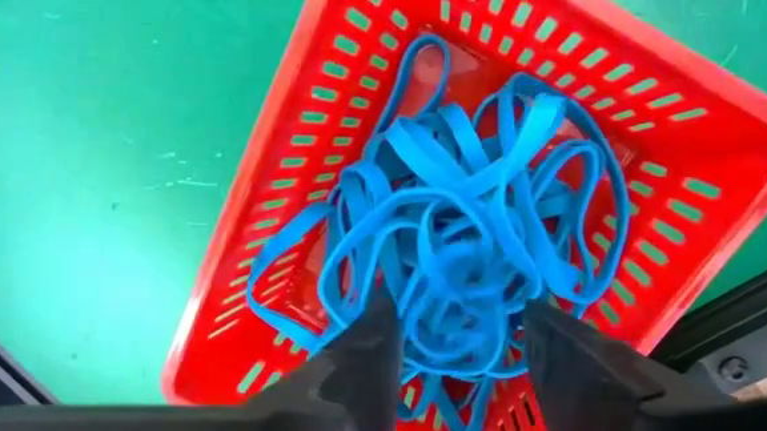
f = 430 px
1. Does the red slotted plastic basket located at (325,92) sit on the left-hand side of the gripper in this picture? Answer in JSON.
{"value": true}
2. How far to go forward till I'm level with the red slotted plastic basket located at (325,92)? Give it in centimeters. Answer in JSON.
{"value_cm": 2}
